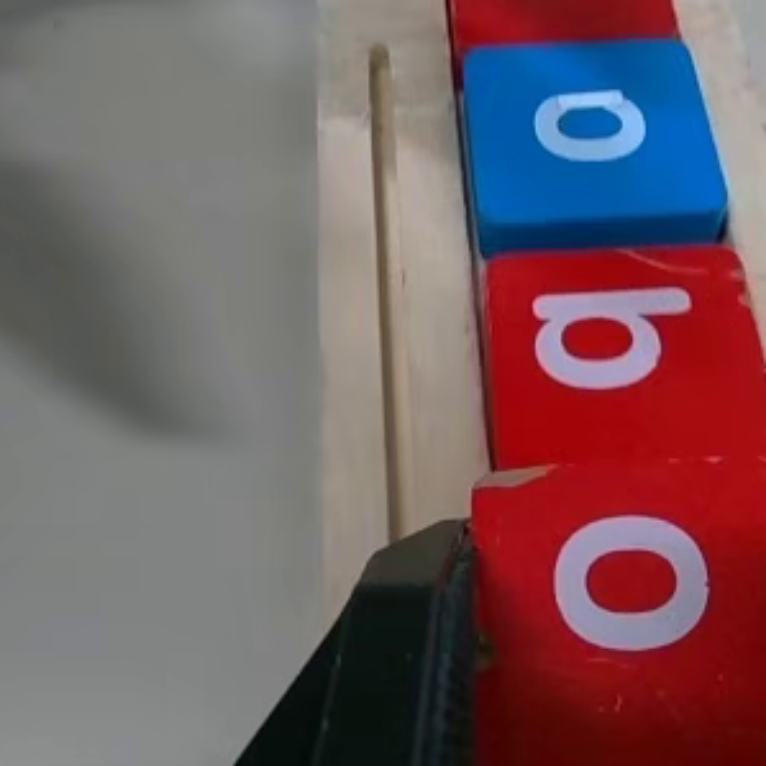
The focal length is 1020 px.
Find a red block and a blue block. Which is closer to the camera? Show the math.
Red block: at (644, 646), depth ≈ 8.6 cm
Blue block: at (587, 134), depth ≈ 12.4 cm
Depths: 8.6 < 12.4
Answer: red block
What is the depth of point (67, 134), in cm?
13.8
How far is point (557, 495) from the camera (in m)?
0.09
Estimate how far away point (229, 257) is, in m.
0.13
